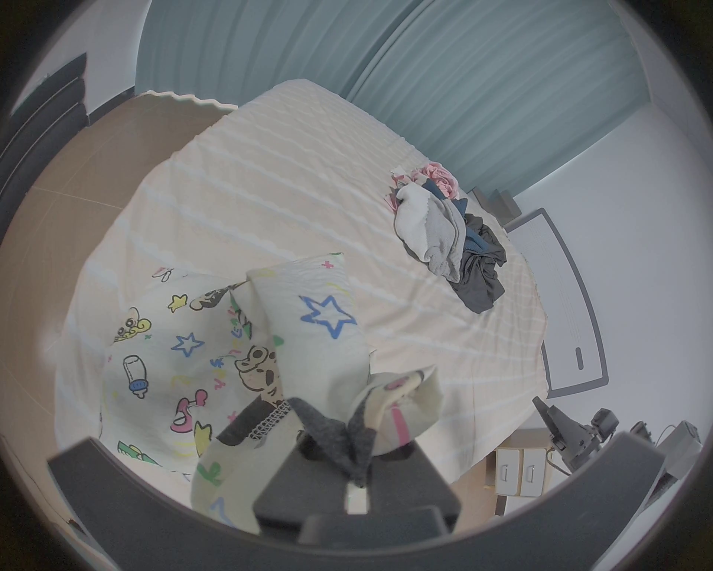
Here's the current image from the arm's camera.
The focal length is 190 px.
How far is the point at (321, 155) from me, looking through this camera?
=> 433 millimetres, roughly.
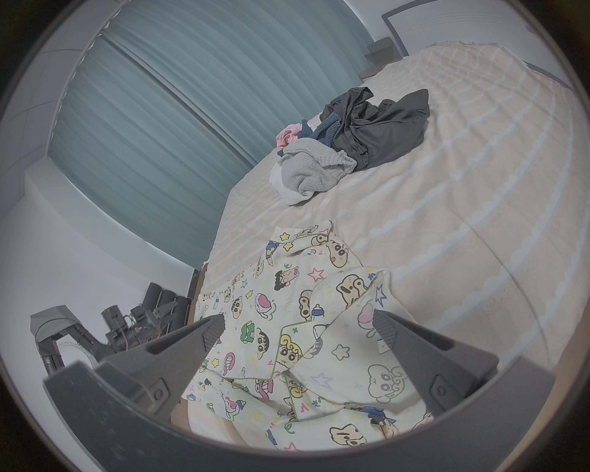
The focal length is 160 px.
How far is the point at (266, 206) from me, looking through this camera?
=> 573 millimetres, roughly.
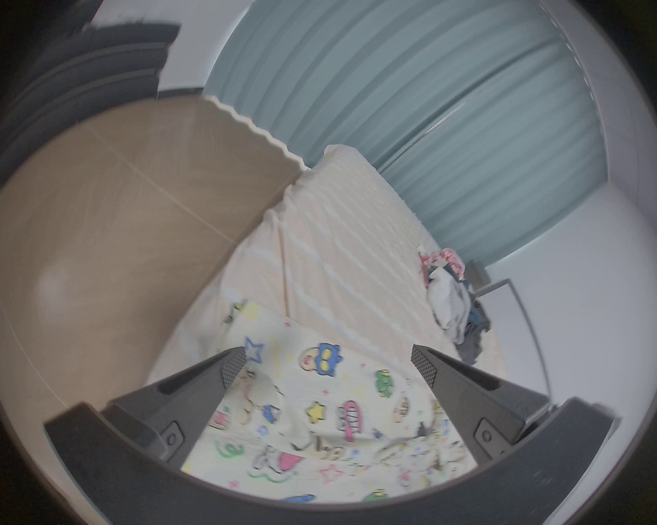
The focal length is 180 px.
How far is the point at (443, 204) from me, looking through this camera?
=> 1351 millimetres, roughly.
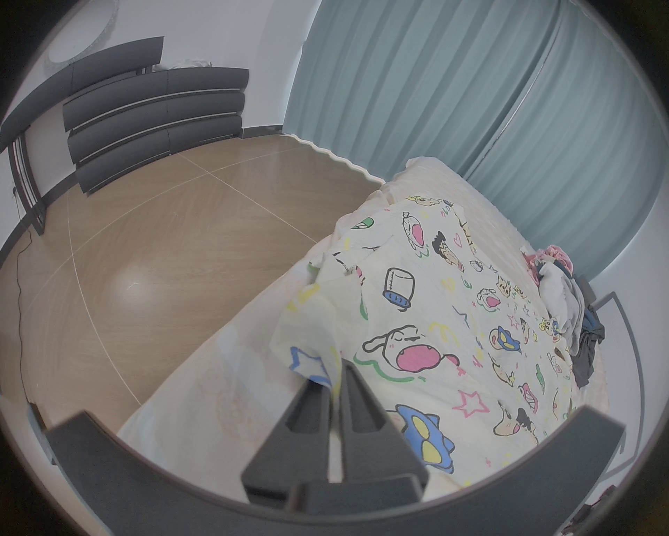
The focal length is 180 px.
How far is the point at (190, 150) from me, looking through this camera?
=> 911 millimetres, roughly.
